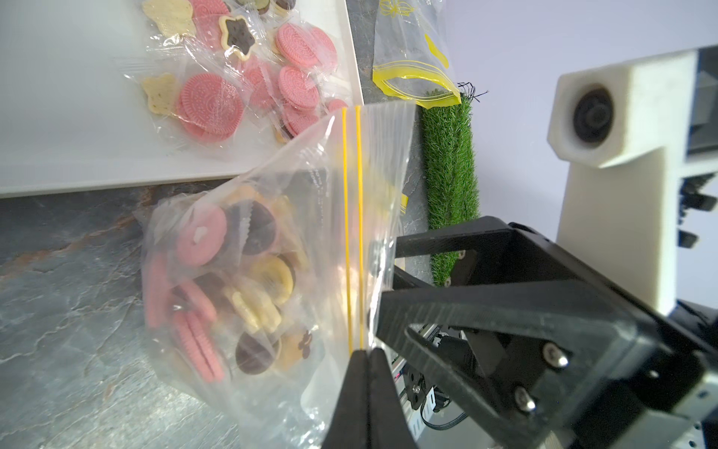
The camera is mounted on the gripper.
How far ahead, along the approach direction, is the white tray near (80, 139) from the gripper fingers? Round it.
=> ~4in.
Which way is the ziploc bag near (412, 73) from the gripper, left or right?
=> Right.
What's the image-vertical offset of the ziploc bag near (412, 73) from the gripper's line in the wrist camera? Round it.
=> Up by 4in.
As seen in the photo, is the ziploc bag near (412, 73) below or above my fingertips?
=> Above.
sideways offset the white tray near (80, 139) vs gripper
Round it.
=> Left by 7in.
